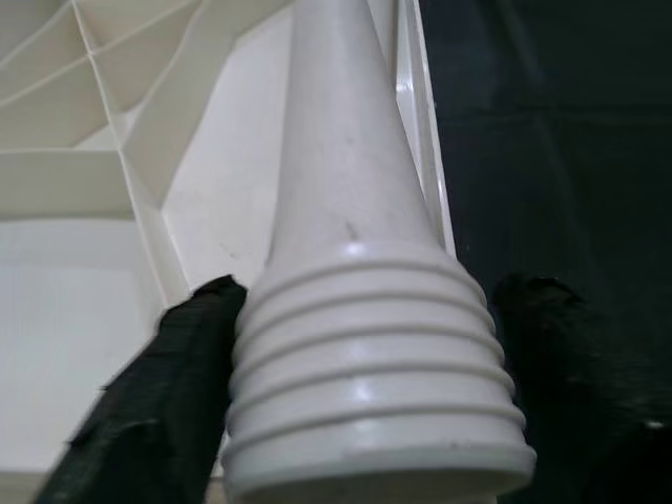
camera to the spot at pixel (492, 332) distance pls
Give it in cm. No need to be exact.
8 cm
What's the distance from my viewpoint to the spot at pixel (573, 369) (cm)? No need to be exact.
7 cm
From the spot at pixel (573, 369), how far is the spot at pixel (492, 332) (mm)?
14 mm
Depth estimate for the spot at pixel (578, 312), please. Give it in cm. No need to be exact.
7 cm
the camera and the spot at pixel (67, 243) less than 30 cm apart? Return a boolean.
true
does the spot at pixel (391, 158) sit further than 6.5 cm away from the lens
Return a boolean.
true
